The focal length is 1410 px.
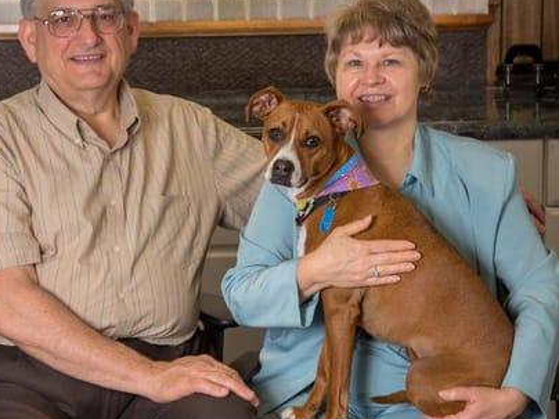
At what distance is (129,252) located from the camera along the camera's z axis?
7.86 ft

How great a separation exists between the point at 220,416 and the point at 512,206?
583 mm

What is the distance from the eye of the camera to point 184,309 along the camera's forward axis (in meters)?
2.44

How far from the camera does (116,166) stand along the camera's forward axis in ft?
8.01

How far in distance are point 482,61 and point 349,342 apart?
5.55 feet

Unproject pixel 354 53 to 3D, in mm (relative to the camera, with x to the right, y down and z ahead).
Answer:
(123, -255, 2300)

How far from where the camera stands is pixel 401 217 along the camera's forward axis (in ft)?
7.34

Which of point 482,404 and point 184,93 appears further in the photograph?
point 184,93

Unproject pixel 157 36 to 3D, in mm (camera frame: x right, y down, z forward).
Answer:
(-313, -443, 3601)

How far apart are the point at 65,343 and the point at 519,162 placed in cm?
131

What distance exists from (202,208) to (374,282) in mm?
434

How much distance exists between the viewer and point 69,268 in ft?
7.72

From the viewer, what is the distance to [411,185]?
7.71 feet

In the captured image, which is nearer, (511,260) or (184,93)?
(511,260)

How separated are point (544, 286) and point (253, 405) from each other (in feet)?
1.64

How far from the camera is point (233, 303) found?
230cm

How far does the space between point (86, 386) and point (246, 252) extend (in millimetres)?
343

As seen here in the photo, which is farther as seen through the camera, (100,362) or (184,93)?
(184,93)

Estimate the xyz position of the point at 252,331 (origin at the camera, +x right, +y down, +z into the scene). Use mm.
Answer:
(-64, 287, 3327)

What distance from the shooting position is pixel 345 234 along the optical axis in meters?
2.22

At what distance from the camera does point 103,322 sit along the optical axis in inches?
93.2
